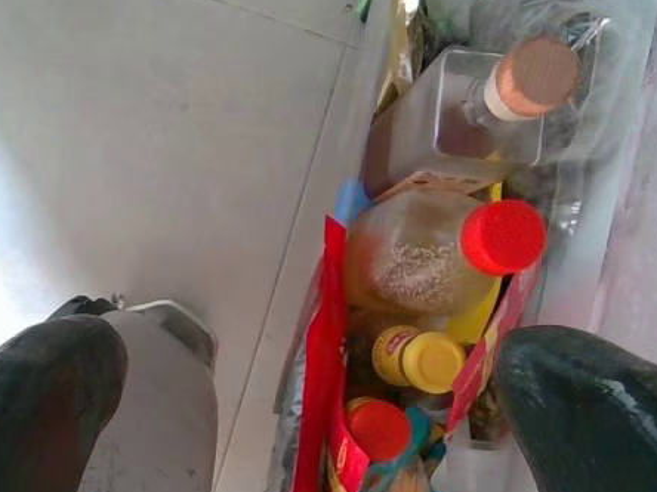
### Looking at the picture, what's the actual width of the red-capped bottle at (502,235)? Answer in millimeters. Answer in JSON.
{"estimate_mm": 77}

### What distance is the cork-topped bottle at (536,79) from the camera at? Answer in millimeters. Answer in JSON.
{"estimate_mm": 293}

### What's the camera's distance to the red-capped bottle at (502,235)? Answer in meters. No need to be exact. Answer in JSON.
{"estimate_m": 0.31}

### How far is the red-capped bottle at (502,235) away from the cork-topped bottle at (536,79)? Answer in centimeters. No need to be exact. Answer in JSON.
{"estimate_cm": 8}

